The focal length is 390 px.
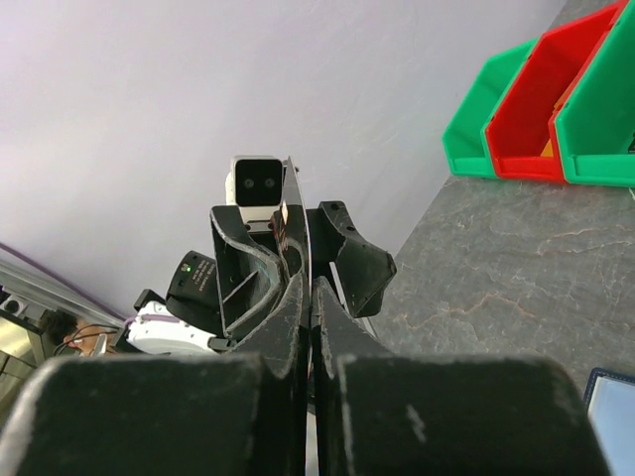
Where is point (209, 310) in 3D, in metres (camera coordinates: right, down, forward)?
(-0.097, 0.065, 0.354)

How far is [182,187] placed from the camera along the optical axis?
73.2 centimetres

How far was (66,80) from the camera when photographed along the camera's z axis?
25.79 inches

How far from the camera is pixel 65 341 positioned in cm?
76.9

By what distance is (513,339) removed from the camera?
0.398 meters

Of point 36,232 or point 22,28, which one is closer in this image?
point 22,28

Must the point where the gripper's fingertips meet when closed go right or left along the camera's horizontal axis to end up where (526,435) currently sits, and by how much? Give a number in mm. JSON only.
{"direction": "right", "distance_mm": 19}

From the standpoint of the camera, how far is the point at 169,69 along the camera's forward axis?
2.191 feet

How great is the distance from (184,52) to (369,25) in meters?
0.326

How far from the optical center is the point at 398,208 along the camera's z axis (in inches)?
30.80

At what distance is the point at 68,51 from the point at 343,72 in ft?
1.530

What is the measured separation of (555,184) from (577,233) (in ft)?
0.285

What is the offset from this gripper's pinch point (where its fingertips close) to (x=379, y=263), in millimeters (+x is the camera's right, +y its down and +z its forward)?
(40, -3, 85)

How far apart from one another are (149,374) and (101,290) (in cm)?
86.0

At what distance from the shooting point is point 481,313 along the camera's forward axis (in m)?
0.458

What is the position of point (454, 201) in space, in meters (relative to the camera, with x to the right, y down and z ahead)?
(0.228, -0.062, 0.637)

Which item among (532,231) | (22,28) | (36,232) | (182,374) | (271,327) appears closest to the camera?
(182,374)

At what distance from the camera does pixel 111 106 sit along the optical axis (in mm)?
675

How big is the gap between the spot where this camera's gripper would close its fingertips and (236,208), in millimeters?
164

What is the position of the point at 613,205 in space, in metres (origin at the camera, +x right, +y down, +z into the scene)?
(0.287, -0.032, 0.371)

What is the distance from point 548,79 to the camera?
1.602 feet

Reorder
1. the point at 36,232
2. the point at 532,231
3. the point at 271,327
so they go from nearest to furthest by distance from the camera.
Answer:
1. the point at 271,327
2. the point at 532,231
3. the point at 36,232

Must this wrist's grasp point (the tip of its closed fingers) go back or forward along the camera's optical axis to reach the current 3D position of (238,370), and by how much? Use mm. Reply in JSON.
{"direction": "back", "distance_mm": 116}

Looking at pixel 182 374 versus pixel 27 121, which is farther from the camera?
pixel 27 121

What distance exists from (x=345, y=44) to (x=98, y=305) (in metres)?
0.695

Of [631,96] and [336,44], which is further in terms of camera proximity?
[336,44]

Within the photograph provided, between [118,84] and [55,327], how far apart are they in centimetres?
48.2
